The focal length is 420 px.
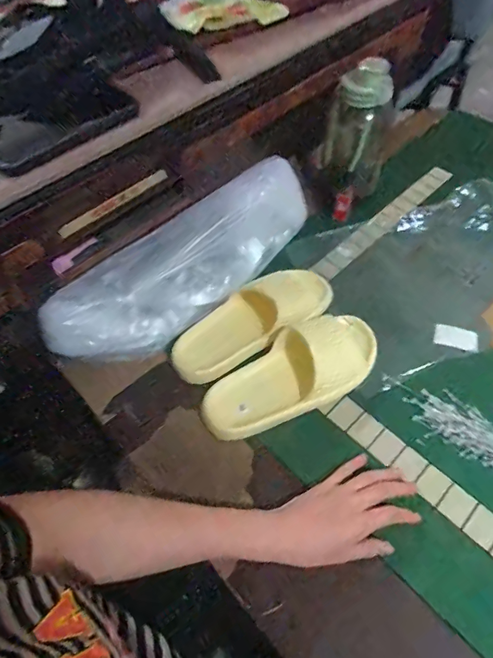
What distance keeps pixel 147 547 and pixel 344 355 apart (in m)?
0.31

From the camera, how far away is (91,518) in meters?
0.38

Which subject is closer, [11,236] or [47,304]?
[11,236]

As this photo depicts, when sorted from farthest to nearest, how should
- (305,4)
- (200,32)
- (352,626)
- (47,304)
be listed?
(305,4)
(200,32)
(47,304)
(352,626)

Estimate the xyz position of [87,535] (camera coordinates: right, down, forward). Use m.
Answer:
(-0.146, 0.189, 0.381)

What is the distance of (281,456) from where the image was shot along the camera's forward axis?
50.8cm

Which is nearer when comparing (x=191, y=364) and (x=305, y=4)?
(x=191, y=364)

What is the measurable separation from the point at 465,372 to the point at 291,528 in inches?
12.28

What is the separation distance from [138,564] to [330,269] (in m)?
0.48

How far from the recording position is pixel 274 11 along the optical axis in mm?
596

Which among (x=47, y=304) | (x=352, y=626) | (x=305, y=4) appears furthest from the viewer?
(x=305, y=4)

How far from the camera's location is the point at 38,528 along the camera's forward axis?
358 mm

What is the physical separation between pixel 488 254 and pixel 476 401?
283 mm

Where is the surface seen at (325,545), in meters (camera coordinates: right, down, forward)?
(0.079, 0.217, 0.418)

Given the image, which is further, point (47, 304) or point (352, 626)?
point (47, 304)

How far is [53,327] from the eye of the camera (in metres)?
0.52

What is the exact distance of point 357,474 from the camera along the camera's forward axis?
469mm

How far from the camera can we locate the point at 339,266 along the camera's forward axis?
673mm

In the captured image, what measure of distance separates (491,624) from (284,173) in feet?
1.93

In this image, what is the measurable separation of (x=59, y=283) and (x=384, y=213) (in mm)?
550

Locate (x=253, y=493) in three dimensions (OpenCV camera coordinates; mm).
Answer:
(8, 193, 489)

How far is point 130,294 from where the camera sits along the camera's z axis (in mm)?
558

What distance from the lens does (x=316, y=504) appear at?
44.2 centimetres
